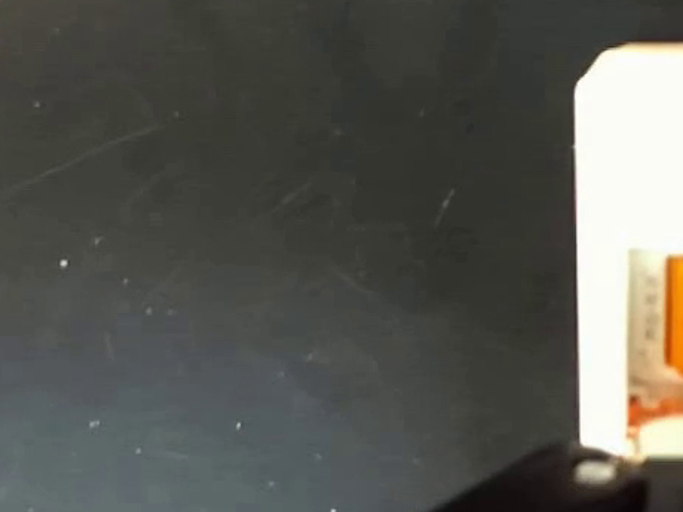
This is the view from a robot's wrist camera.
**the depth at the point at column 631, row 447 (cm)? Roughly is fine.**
18 cm

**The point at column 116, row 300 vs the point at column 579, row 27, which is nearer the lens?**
the point at column 579, row 27

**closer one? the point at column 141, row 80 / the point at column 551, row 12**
the point at column 551, row 12

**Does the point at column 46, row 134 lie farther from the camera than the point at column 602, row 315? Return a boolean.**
true

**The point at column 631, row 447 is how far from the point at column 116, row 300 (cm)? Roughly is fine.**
13 cm

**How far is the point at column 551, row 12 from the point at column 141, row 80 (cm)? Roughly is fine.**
9 cm

